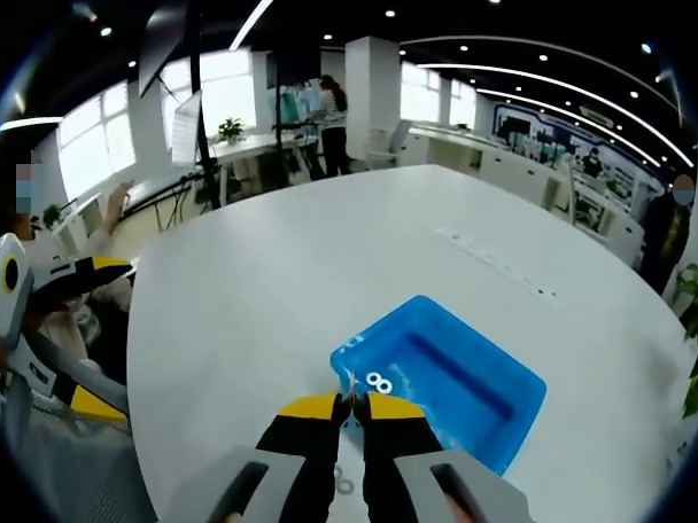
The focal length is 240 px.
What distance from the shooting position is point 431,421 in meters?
0.18

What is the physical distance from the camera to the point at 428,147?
2.72 meters

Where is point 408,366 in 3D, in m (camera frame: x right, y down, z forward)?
(0.061, 0.107, 0.228)

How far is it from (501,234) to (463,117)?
6697 mm

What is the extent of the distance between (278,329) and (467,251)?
0.35 meters

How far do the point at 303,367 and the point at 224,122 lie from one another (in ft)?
10.01

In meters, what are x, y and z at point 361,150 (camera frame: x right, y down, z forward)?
(0.201, -1.883, 3.817)

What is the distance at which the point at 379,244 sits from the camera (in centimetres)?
42.7

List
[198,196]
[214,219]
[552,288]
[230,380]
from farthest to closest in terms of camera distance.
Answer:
1. [198,196]
2. [214,219]
3. [552,288]
4. [230,380]

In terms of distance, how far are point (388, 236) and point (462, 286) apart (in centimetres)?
17.1

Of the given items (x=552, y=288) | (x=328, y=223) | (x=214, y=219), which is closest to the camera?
(x=552, y=288)

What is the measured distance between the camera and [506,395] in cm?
17.4

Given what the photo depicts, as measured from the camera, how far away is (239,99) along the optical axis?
122.11 inches

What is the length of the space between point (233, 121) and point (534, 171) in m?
3.31

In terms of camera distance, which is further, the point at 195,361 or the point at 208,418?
the point at 195,361

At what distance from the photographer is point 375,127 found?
12.163ft

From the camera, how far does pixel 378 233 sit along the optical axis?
460 millimetres

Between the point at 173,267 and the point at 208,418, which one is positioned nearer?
the point at 208,418

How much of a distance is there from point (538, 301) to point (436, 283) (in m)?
0.18

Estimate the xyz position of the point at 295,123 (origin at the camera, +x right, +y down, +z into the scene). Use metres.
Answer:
(-0.368, -0.964, 1.462)

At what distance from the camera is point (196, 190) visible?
1.72 m

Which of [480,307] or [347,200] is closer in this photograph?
[480,307]

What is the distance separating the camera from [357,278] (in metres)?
0.35
